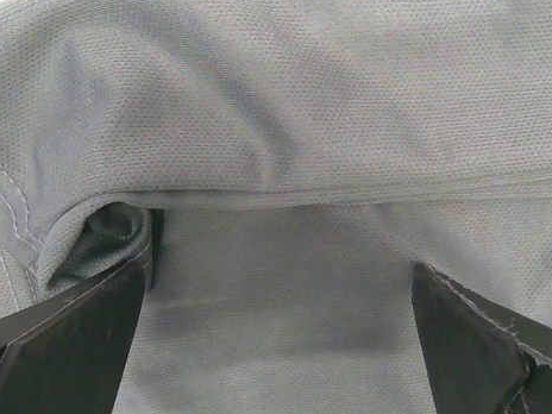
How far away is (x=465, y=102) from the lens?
0.470ft

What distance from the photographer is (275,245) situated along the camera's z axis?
158 mm

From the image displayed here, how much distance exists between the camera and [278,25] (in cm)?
13.8

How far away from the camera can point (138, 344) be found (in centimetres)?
16.9

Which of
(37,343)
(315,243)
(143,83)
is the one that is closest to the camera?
(37,343)

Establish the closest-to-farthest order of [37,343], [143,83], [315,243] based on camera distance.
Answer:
[37,343]
[143,83]
[315,243]

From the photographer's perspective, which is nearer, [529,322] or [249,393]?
[529,322]

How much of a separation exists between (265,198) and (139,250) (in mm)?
44

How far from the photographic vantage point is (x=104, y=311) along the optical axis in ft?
0.399

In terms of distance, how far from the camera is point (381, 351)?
0.541 ft

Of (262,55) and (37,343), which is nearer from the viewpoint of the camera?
(37,343)

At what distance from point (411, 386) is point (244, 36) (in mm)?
134

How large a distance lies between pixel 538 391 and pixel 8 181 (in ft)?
0.498

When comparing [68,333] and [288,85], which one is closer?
[68,333]

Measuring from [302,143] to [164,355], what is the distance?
0.299ft

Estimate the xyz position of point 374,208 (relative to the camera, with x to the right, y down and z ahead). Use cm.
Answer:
(3.3, 0.1, 15.3)

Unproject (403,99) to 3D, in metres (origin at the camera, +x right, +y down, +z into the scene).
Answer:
(0.040, -0.034, 0.144)

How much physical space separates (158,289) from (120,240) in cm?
2.4

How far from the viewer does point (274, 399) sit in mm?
172

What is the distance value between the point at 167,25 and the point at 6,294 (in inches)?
4.29

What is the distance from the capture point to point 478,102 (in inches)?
5.63

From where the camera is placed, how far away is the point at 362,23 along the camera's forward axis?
139 mm

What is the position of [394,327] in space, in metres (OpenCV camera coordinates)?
(0.042, 0.043, 0.163)
